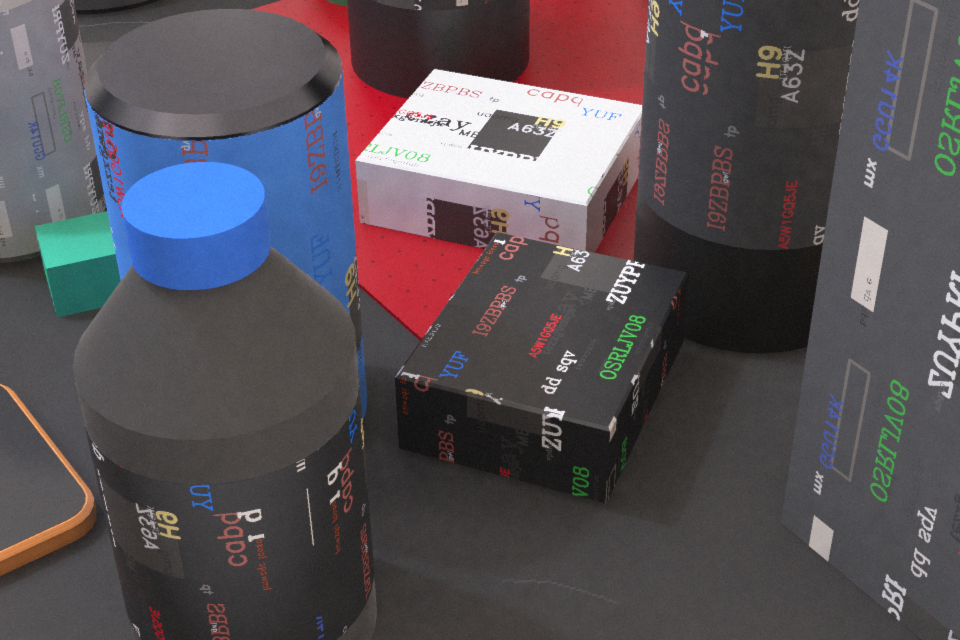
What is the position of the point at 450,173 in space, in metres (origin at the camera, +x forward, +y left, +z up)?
(0.518, 0.010, 0.050)

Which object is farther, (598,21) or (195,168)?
(598,21)

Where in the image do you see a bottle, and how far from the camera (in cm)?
(226,425), 31.9 cm

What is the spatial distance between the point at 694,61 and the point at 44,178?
0.738 ft

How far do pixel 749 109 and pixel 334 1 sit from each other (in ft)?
1.007

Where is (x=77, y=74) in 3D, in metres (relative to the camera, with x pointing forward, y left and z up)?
(0.512, 0.136, 0.083)

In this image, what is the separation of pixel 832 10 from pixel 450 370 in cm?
14.5

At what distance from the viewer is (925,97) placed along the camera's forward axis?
1.054ft

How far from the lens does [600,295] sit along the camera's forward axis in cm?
45.9

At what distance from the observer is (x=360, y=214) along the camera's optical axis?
54.1 centimetres

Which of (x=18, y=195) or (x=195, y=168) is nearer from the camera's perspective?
(x=195, y=168)

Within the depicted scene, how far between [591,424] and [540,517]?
3.3 cm

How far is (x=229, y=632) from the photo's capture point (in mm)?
355

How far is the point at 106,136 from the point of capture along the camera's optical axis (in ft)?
1.234

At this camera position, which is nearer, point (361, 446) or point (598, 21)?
point (361, 446)

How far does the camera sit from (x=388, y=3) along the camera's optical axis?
594 millimetres

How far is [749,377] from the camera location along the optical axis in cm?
47.5

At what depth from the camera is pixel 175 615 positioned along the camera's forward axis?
35.5 cm
